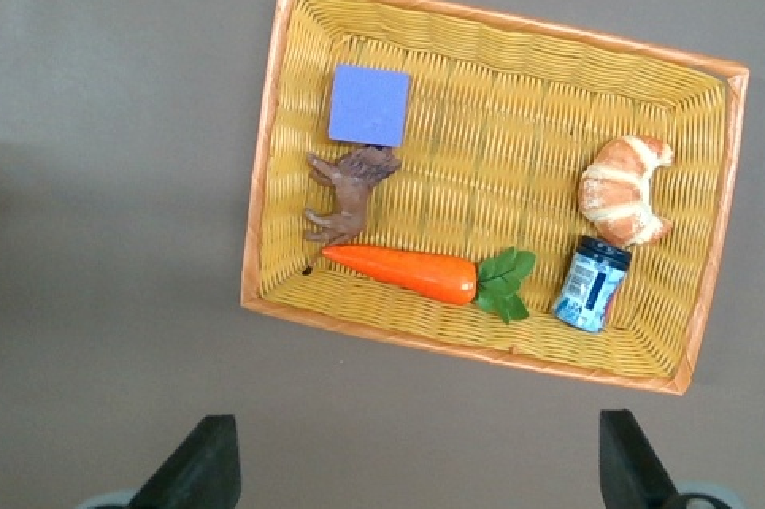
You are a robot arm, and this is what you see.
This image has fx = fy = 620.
I'd like to know the width of the basket.
Answer: ~39.6 cm
Depth of the basket from the viewer?
Answer: ~56.4 cm
